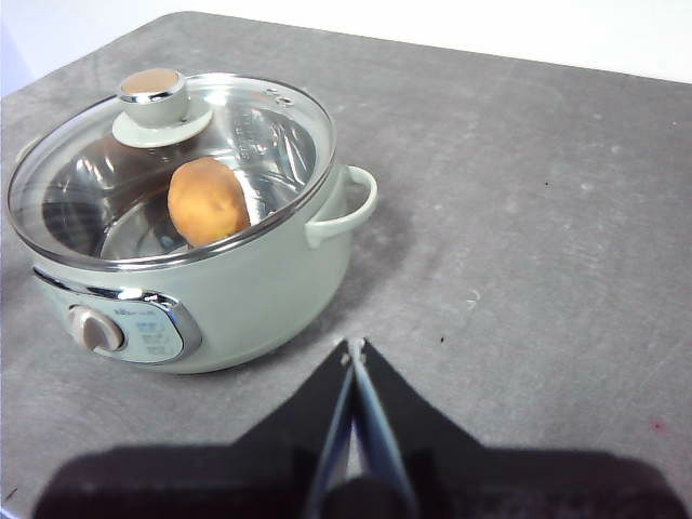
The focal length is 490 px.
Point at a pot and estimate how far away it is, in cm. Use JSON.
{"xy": [152, 302], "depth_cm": 29.7}
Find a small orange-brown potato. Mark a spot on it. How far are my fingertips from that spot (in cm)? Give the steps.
Where the fingertips would meet: at (354, 351), depth ~ 13.4 cm
Small orange-brown potato: at (208, 210), depth ~ 38.2 cm
Forward = object depth - fingertip depth = 38.2 - 13.4 = 24.8 cm
Right of the fingertips ~ -11.5 cm
Down from the fingertips ~ -6.3 cm
Straight-line distance = sqrt(forward**2 + right**2 + down**2) = sqrt(24.8**2 + (-11.5)**2 + (-6.3)**2) = 28.1 cm
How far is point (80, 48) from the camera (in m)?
1.145
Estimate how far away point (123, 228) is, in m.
0.434
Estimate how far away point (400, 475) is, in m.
0.075
